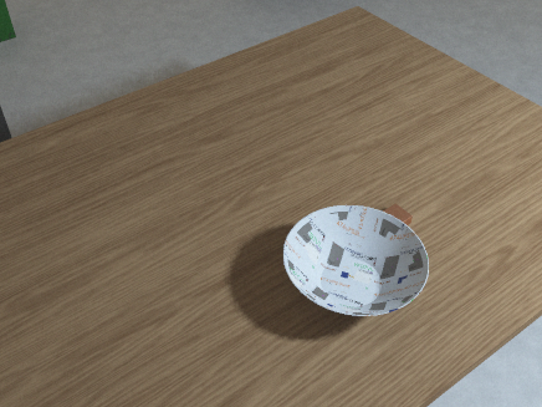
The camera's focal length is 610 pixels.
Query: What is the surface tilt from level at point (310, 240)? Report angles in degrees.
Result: about 46 deg
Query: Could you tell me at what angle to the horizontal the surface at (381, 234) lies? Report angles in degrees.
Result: about 46 deg
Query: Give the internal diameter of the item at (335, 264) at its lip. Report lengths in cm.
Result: about 21.5 cm
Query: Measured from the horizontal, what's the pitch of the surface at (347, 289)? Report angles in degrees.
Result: about 0 deg
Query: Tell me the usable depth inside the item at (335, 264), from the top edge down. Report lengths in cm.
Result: about 6.2 cm
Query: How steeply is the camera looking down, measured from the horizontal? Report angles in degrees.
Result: about 45 deg
